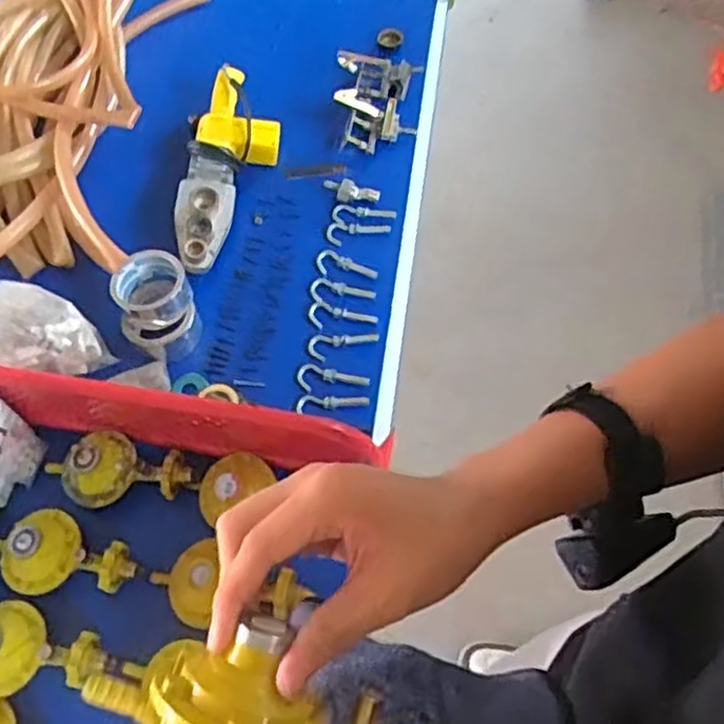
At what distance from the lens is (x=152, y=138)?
1.069 meters

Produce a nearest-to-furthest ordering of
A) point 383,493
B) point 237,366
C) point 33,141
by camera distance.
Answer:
point 383,493, point 237,366, point 33,141

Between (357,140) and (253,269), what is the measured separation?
0.885 ft

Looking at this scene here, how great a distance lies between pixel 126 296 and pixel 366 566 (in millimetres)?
649

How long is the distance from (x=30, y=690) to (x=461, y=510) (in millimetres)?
571

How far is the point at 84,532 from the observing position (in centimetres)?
82.5

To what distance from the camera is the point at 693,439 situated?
470 millimetres

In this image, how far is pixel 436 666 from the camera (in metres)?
0.412

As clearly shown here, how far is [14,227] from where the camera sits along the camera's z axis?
3.241 feet

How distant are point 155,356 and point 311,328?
19.9cm

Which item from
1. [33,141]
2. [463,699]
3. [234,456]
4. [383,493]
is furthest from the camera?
[33,141]

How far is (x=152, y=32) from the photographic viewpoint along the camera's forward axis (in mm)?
1215

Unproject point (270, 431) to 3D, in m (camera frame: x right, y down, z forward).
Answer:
(-0.095, 0.069, 0.761)

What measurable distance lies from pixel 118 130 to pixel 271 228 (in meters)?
0.282

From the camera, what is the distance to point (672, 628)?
0.400m

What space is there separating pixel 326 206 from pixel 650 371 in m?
0.657

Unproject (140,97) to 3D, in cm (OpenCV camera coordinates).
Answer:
(-34.5, -41.0, 109.0)

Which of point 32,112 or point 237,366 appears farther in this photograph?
point 32,112

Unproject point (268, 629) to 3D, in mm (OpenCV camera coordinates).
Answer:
(-45, 124, 361)

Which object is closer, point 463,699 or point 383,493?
point 383,493

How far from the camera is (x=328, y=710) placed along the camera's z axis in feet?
1.306

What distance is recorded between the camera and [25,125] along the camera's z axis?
105.7 centimetres

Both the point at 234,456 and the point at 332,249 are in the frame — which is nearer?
the point at 234,456
